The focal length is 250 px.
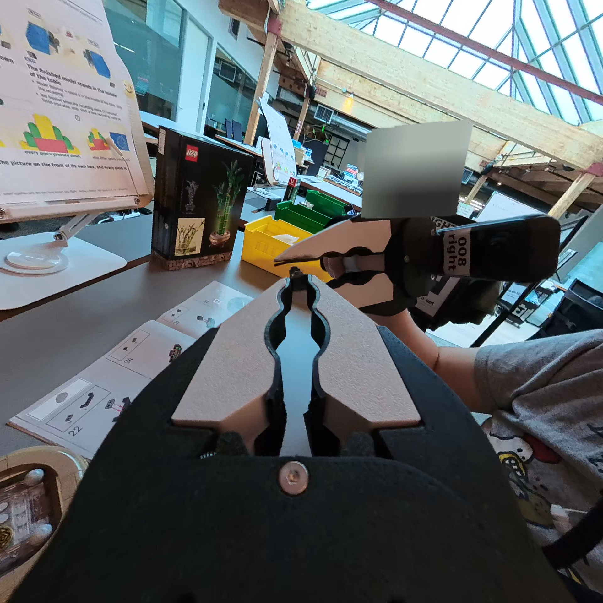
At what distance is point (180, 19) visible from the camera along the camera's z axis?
15.103 ft

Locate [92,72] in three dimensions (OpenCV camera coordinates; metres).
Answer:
(-0.299, -0.328, 0.362)

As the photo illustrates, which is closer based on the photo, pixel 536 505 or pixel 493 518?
pixel 493 518

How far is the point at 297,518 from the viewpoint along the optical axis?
4.5cm

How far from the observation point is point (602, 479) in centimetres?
22.4

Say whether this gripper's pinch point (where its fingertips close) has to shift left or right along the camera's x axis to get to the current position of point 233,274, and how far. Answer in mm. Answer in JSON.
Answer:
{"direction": "left", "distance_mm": 170}

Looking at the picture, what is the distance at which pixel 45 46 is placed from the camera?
12.12 inches

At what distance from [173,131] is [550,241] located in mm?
523

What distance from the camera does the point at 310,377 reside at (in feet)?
1.434

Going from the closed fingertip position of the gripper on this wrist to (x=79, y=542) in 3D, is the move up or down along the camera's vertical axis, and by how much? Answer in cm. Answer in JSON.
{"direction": "down", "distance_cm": 5.8}

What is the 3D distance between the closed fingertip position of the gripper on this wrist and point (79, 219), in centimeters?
51.3

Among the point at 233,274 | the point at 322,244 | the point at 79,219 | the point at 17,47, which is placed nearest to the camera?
the point at 322,244

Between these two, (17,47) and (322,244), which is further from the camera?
(17,47)

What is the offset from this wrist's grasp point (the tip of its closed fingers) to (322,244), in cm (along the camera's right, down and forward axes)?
(1.5, -2.5, 2.3)

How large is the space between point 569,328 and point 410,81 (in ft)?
18.504

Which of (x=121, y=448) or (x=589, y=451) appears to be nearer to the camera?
(x=121, y=448)

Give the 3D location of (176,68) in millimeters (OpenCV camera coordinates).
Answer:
(-2446, -4551, 4944)

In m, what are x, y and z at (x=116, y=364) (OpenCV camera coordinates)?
(-0.240, 0.081, 0.329)

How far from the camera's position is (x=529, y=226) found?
0.526 ft

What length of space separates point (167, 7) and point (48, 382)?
22.360 ft

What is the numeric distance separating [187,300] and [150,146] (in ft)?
7.566

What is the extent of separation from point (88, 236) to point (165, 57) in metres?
6.317

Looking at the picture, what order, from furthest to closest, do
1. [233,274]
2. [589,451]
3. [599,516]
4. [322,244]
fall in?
[233,274], [589,451], [599,516], [322,244]

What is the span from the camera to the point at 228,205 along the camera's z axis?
23.20 inches

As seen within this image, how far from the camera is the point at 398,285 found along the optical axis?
0.716ft

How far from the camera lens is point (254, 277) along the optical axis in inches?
26.32

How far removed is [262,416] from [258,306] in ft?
0.156
